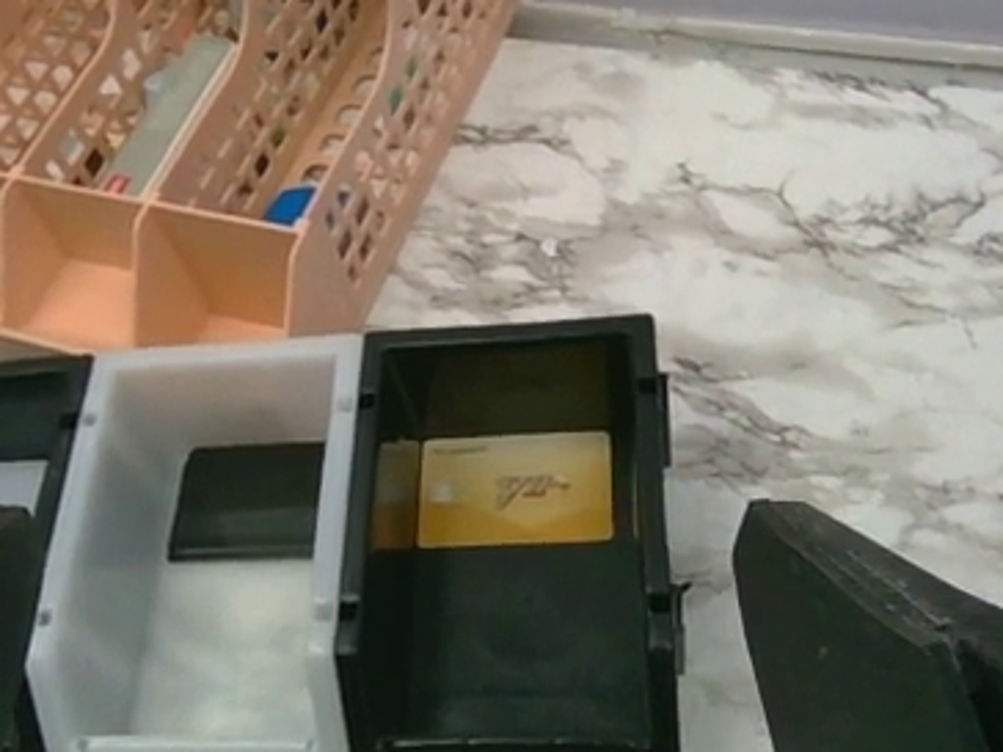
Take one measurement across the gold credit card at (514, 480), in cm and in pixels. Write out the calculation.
Actual span ~ 4.9 cm
Edges: (513, 437), (517, 545)
Span in pixels = sqrt((517 - 513)**2 + (545 - 437)**2) = 108 px
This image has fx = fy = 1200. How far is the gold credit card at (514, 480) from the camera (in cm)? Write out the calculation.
Distance = focal length * actual span / span in pixels = 1200 * 4.9 / 108 = 54.4 cm
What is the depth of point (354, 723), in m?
0.436
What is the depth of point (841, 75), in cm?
63.5
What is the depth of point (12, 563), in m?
0.138
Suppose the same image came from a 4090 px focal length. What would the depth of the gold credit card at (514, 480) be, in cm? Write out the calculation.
Distance = focal length * actual span / span in pixels = 4090 * 4.9 / 108 = 185.6 cm
